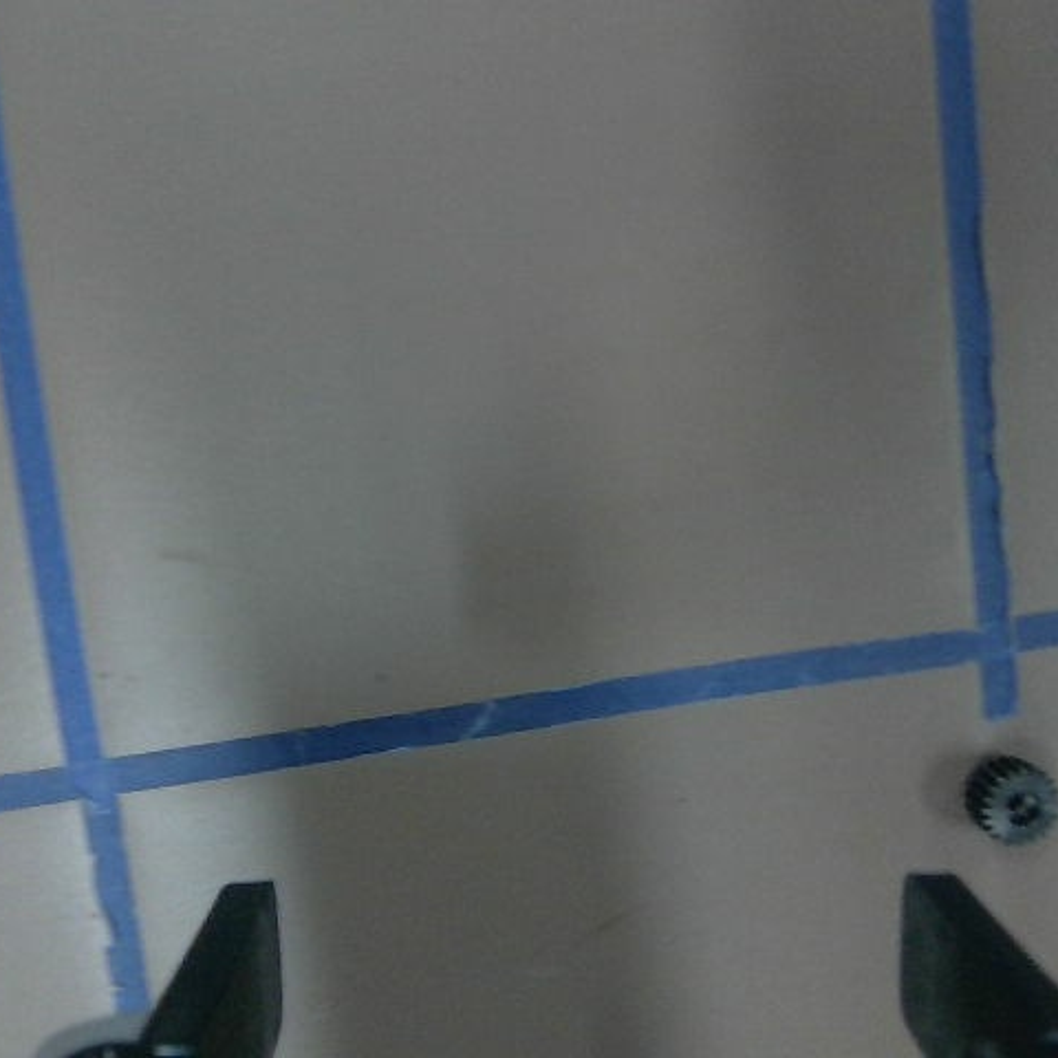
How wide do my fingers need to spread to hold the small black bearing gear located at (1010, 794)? 2.5 centimeters
